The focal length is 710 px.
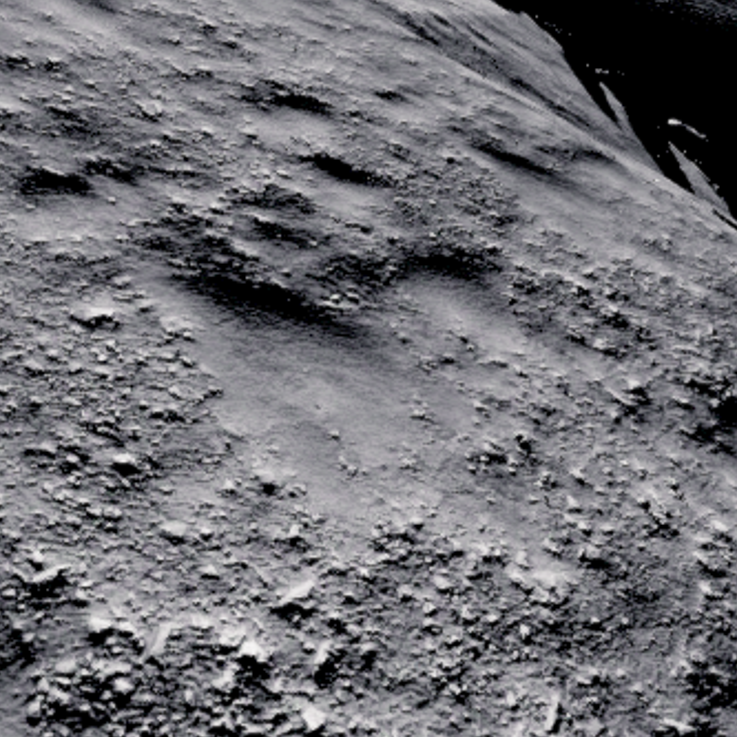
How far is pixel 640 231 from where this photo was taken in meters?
7.15

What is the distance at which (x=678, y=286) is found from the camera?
21.5ft

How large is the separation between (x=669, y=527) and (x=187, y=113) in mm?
4106

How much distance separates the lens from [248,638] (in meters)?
2.63

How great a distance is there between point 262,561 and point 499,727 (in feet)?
3.50

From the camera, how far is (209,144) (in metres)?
4.85

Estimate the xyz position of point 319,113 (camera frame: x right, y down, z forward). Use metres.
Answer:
(-0.44, -2.22, 5.99)

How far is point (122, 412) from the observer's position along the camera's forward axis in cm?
301

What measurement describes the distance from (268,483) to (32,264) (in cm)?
163

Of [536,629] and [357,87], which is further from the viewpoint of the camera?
[357,87]

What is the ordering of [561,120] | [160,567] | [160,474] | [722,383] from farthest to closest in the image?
[561,120] → [722,383] → [160,474] → [160,567]

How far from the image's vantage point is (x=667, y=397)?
5.13 meters

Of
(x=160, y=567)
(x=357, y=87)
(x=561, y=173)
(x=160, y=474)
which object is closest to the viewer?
(x=160, y=567)

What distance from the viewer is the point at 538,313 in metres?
5.18

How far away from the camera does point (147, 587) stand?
2.57 m

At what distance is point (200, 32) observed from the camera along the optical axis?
6.15m

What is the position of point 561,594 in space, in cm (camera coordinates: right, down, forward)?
(84, 101, 349)

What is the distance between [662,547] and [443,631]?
5.13ft

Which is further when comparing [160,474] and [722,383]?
[722,383]

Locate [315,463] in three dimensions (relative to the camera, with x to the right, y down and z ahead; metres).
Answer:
(-0.26, 0.43, 3.33)

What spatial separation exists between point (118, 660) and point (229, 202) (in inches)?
116

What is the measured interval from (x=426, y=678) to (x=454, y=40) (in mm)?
9243

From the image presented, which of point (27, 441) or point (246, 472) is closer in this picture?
point (27, 441)
